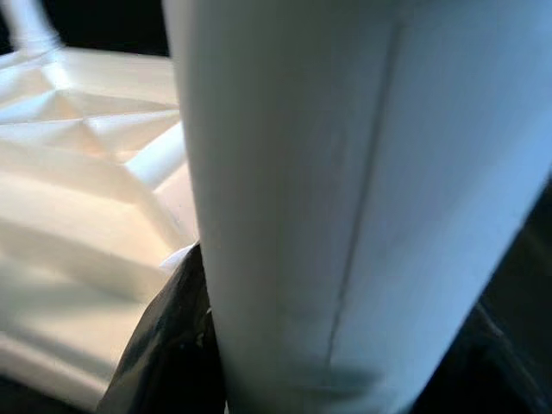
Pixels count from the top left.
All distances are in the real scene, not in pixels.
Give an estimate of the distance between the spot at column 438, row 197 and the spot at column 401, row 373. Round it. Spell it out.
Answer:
Three centimetres
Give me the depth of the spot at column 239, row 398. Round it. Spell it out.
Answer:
Six centimetres
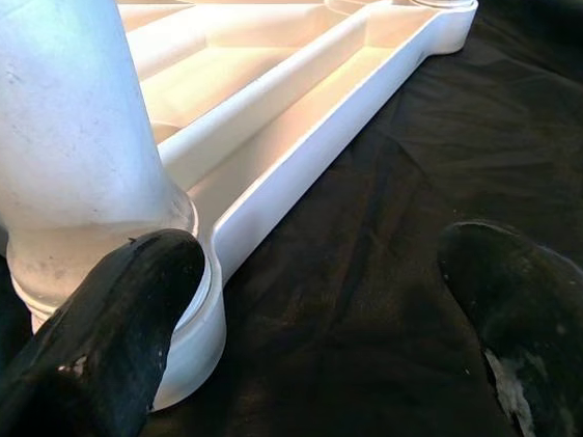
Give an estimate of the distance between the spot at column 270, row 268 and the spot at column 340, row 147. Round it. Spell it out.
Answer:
Seven centimetres
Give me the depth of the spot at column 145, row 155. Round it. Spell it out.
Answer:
Nine centimetres
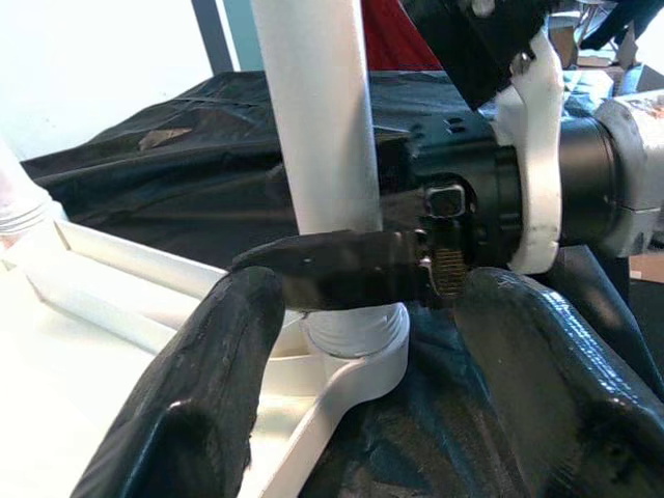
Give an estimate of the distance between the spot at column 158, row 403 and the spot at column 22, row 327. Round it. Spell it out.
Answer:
Twenty-nine centimetres
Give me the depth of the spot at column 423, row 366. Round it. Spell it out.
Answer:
Twenty-two centimetres
